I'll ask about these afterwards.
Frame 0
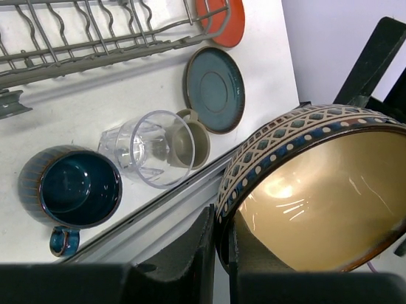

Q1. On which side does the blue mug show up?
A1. left

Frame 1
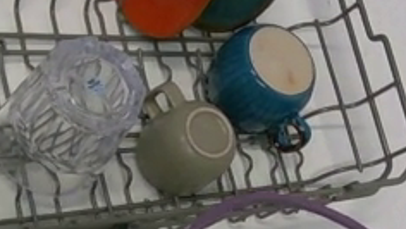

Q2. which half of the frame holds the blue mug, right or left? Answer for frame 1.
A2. right

